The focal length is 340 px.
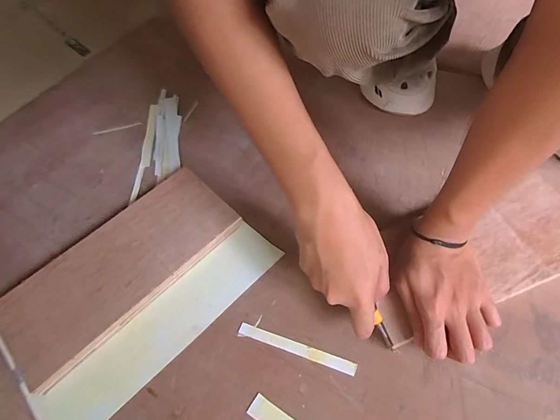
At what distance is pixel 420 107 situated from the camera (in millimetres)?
485

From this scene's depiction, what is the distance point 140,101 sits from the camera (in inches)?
23.54

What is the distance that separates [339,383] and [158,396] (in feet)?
0.580

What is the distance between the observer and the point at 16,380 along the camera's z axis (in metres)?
0.375

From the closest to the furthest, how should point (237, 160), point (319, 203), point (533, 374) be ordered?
1. point (319, 203)
2. point (533, 374)
3. point (237, 160)

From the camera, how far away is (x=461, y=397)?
0.298m

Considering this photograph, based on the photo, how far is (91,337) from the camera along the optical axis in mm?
370

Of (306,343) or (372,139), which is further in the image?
(372,139)

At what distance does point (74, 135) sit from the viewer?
0.578m

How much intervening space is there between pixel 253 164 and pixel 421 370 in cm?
33.2

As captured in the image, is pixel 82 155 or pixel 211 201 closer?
pixel 211 201

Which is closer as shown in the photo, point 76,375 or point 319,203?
point 319,203

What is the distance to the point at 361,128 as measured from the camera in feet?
1.615

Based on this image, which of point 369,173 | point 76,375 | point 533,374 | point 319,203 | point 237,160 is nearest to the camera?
point 319,203

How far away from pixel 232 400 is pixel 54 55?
28.34 inches

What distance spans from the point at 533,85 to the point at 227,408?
362 millimetres

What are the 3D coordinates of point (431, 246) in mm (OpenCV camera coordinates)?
(154, 36, 324)

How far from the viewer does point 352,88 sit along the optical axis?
0.541 m

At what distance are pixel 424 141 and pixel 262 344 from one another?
0.348 m

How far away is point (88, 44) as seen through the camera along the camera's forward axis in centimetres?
67.8

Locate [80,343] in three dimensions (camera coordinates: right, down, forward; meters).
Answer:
(-0.198, 0.134, 0.366)

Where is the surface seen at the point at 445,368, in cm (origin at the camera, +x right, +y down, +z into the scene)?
(16.4, 15.4, 31.4)

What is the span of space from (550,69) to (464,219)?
15.1cm
